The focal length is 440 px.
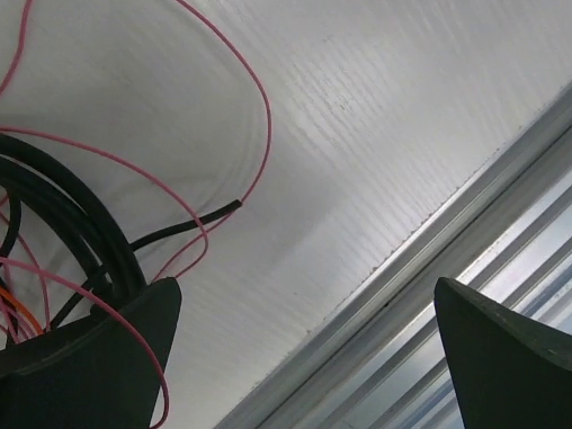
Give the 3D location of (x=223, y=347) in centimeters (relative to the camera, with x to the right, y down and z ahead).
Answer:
(-2.9, 6.2, 20.4)

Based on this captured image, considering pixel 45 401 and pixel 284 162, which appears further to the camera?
pixel 284 162

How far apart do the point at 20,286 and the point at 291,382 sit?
131mm

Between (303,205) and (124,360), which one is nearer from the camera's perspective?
(124,360)

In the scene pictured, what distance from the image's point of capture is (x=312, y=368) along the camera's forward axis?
22.6 cm

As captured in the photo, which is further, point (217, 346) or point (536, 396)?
point (217, 346)

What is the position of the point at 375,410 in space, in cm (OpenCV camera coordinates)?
(5.1, 11.2, 24.5)

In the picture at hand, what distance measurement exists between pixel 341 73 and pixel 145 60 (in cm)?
7.1

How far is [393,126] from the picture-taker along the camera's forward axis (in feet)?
0.612

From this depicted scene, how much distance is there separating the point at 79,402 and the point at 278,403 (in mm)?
159

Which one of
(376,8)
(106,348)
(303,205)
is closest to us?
(106,348)

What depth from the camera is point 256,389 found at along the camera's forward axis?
21.8cm

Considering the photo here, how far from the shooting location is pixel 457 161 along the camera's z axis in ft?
0.660

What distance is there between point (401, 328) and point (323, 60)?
0.462 ft

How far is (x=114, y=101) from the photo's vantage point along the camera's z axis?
15.6cm

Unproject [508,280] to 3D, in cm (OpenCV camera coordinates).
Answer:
(12.3, 3.7, 23.5)

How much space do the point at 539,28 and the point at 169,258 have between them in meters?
0.185

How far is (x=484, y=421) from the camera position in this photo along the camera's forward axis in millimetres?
103

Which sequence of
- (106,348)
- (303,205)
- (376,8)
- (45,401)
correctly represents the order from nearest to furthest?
(45,401), (106,348), (376,8), (303,205)

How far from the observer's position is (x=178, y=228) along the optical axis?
0.567 feet

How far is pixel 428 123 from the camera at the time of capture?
0.190 metres

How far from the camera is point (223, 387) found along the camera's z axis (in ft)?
0.696

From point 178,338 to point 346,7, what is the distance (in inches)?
5.96
